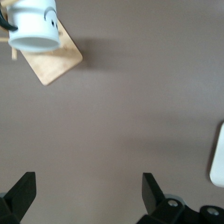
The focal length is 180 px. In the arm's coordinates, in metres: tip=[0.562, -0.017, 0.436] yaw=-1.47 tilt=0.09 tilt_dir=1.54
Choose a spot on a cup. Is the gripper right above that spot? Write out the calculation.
Cup: at (36, 25)
Where the gripper would land: (109, 122)
Offset right in the image ≈ -0.109 m
Offset up in the image ≈ 0.203 m
Image right, in the arm's axes = (cos(yaw), sin(yaw)) = (cos(-1.47), sin(-1.47)) = (0.101, -0.995)
Image up, in the arm's axes = (-sin(yaw), cos(yaw)) = (0.995, 0.101)
Move = offset right × image right + offset up × image up = -0.109 × (0.101, -0.995) + 0.203 × (0.995, 0.101) = (0.191, 0.129) m
New position = tip + move = (0.562, -0.017) + (0.191, 0.129) = (0.753, 0.112) m
Length of the move = √(0.191² + 0.129²) = 0.230 m
Lined up (within 0.02 m)? 0.230 ≥ 0.02, so no
